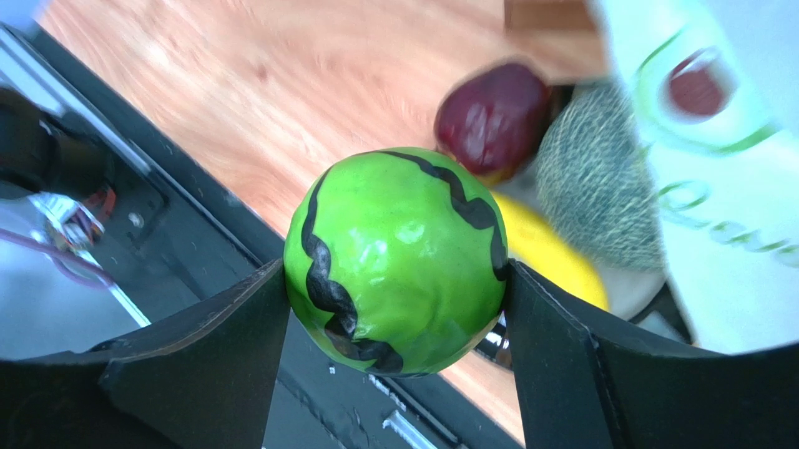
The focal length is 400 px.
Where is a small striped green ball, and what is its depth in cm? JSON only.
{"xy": [399, 260], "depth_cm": 11.1}
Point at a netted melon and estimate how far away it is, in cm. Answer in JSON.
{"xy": [595, 178], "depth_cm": 20.4}
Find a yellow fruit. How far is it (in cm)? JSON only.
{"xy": [549, 257], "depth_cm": 26.9}
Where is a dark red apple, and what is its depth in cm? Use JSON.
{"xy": [494, 116], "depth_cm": 24.9}
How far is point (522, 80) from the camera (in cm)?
25.4
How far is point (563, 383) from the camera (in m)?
0.091
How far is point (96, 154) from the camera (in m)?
0.423
